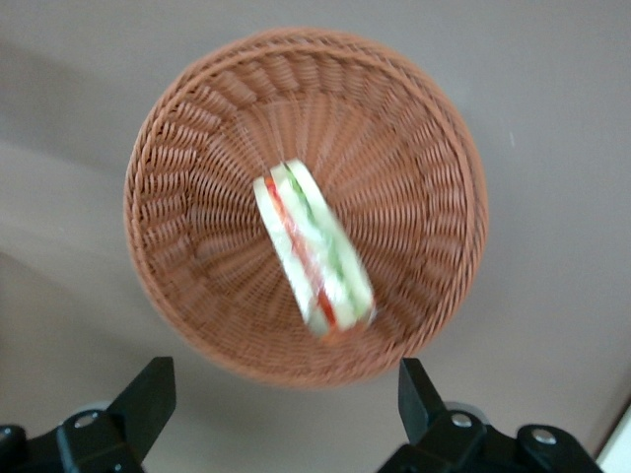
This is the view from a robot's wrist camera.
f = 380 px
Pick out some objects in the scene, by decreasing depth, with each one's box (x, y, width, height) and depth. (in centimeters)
- brown wicker basket: [124, 29, 363, 358], 33.4 cm
- wrapped sandwich: [253, 160, 122, 181], 25.5 cm

